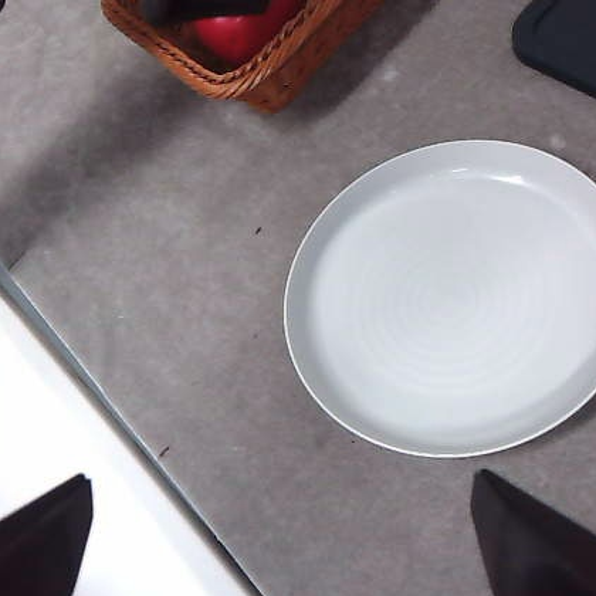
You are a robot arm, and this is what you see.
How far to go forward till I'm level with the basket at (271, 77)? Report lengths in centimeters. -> about 35.0 cm
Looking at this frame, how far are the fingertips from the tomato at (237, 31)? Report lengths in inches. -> about 15.7 in
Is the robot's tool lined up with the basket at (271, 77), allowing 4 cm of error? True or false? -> false
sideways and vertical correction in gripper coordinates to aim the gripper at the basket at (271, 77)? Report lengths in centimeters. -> left by 0.7 cm, up by 8.0 cm
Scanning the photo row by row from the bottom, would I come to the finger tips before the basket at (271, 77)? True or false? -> true
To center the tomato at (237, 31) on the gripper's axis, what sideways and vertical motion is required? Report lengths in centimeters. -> left by 3.1 cm, up by 10.9 cm
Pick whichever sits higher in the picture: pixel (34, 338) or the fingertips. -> pixel (34, 338)
